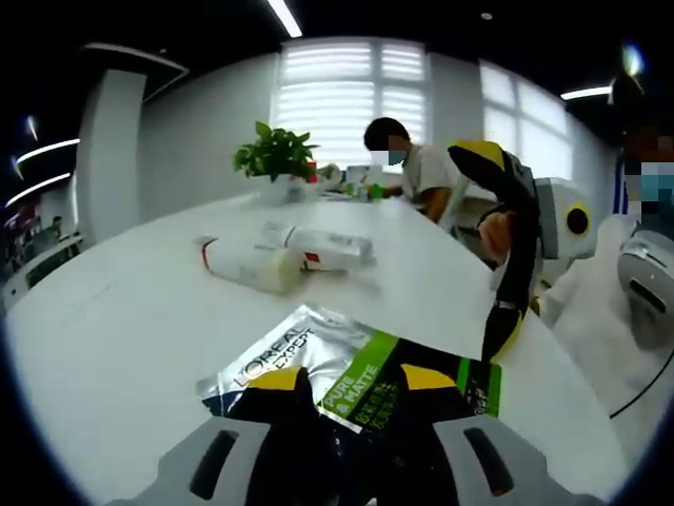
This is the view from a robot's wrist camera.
**Using depth, how far is the point at (x=221, y=280) from the point at (x=310, y=393)? Give it in m.**
0.196 m

**Find the depth of the point at (x=310, y=393). Give it in m.**
0.095 m

**From the camera, how far is the point at (x=221, y=280)? Give it in m.**
0.234 m

**I need the actual distance from the point at (x=330, y=242) to the point at (x=453, y=272), not the on-screen one. Give it in m.**
0.171 m

**Quick one: depth of the point at (x=166, y=173)? Give it in m.**
2.038 m

**Less than 0.4 m between the lens and the point at (x=298, y=342)?**
yep

**Q: distance between the point at (x=298, y=342) and the point at (x=166, y=173)? Give it in m.**
3.289 m

**I want the one farther from the camera, the point at (x=453, y=272) or the point at (x=453, y=351).**
the point at (x=453, y=272)

